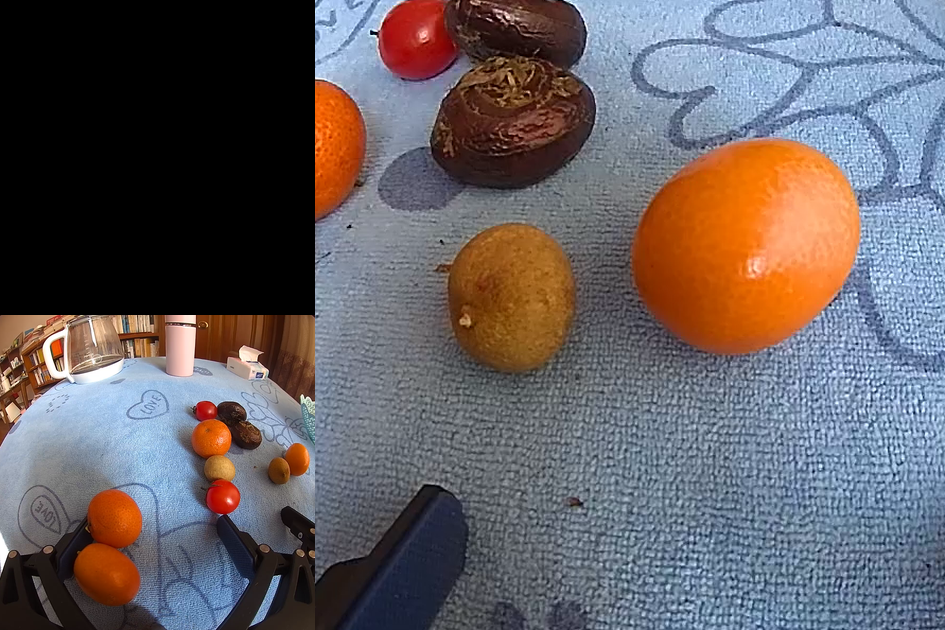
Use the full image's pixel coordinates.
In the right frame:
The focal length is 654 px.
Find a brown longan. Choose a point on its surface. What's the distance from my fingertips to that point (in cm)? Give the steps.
Where the fingertips would meet: at (730, 490), depth ≈ 12.9 cm
Brown longan: at (512, 297), depth ≈ 11.3 cm
Forward = object depth − fingertip depth = 11.3 − 12.9 = -1.6 cm
Right of the fingertips ≈ -3.9 cm
Down from the fingertips ≈ -3.9 cm
Straight-line distance = √(forward² + right² + down²) = √((-1.6)² + (-3.9)² + (-3.9)²) = 5.7 cm
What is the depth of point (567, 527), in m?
0.11
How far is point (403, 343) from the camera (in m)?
0.13
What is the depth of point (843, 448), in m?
0.12
